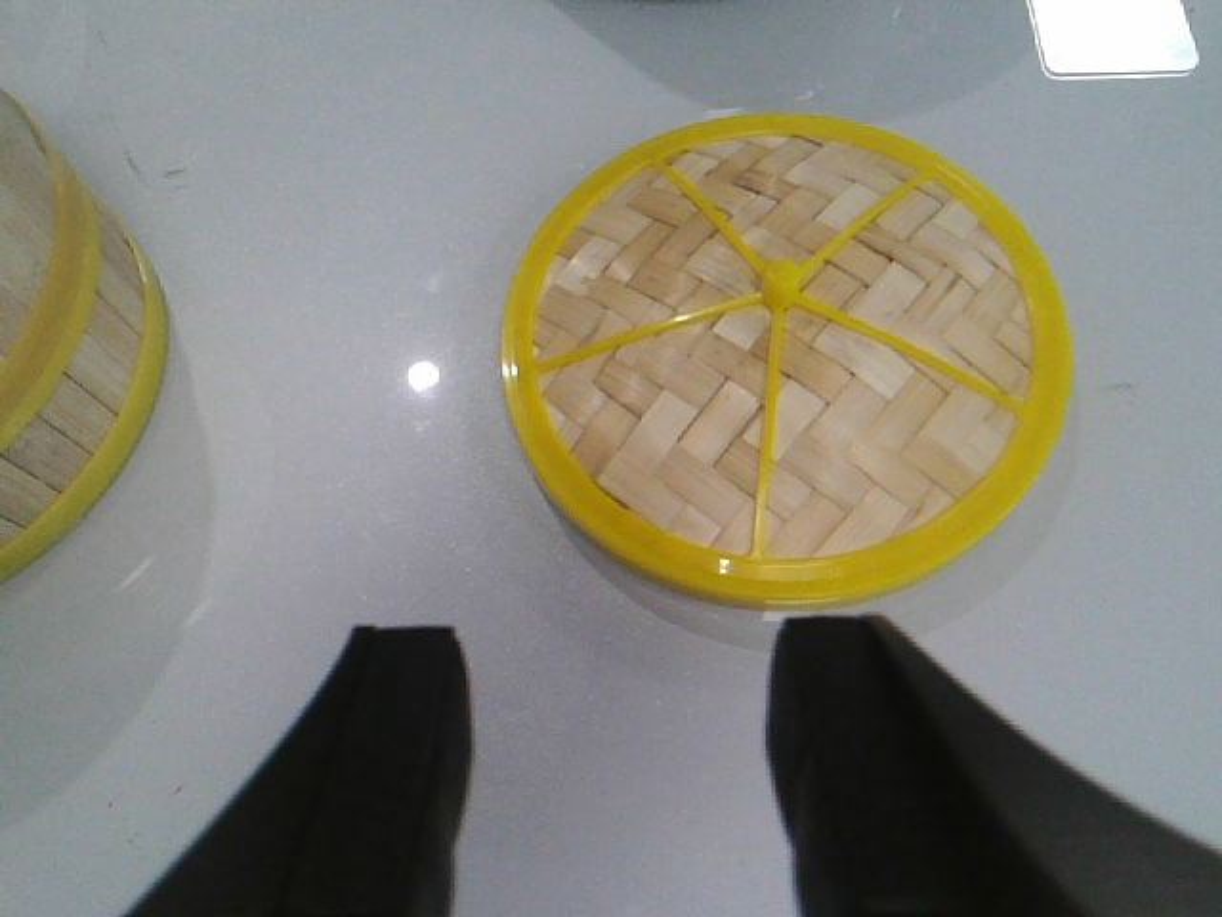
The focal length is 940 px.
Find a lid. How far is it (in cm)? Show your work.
Pixel: (787, 367)
Edge pixels: (503, 360), (1070, 360)
Size in the image = 1070 - 503 = 567 px
True size ≈ 21.6 cm
Depth = focal length × true size / size in the image = 940 × 21.6 / 567 = 35.8 cm
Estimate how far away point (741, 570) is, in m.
0.327
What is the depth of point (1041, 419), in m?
0.346
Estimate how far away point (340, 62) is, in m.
0.475
